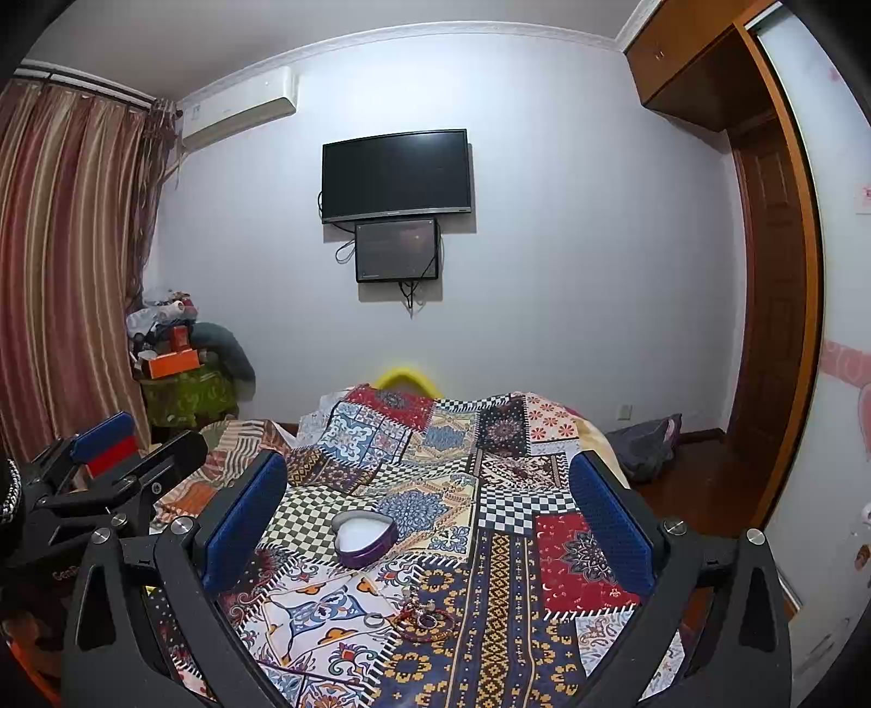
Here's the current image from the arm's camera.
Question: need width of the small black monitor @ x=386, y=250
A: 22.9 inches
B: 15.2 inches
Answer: B

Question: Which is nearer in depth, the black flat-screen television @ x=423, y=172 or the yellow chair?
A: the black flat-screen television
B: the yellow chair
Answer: A

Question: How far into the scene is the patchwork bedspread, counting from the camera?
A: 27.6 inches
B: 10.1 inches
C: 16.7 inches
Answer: C

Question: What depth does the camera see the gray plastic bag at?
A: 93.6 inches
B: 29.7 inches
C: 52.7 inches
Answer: C

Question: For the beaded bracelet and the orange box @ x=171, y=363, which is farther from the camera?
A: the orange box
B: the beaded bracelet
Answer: A

